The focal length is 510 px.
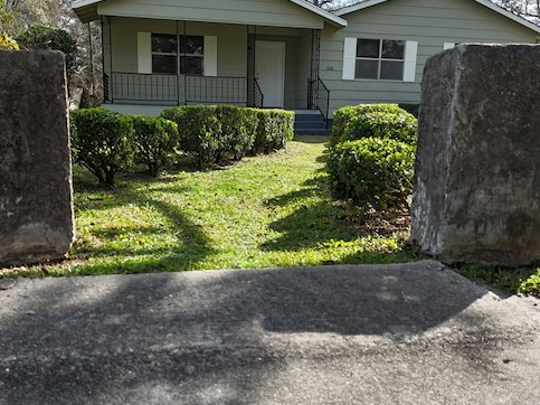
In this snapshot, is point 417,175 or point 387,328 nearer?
point 387,328

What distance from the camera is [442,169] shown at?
3680 mm

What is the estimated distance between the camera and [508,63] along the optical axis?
11.7 ft

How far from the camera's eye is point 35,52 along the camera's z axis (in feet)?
11.2

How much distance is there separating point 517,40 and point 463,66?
1682 centimetres

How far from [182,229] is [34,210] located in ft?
6.20

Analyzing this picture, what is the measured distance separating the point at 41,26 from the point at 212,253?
59.3 ft

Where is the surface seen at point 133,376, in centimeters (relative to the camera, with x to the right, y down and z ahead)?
(-59, 75, 218)

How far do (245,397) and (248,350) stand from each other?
319 mm

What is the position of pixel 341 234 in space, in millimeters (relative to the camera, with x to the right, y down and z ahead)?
(714, 319, 5101)

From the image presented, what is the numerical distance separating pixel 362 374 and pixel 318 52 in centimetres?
1524

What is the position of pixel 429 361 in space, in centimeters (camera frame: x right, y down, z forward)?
(76, 76, 243)

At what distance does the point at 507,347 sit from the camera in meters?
2.60

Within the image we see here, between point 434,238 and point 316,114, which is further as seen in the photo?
point 316,114

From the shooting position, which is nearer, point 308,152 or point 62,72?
point 62,72

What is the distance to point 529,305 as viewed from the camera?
3144 mm

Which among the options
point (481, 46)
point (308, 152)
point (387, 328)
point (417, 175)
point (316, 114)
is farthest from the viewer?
point (316, 114)

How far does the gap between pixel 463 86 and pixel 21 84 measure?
302 centimetres

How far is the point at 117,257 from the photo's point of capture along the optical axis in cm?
402

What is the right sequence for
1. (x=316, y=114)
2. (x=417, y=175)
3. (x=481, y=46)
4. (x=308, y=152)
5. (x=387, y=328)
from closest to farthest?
(x=387, y=328), (x=481, y=46), (x=417, y=175), (x=308, y=152), (x=316, y=114)

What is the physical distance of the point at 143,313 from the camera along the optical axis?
8.79 feet

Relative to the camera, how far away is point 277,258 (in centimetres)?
407

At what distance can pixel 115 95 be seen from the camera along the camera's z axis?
15594 millimetres
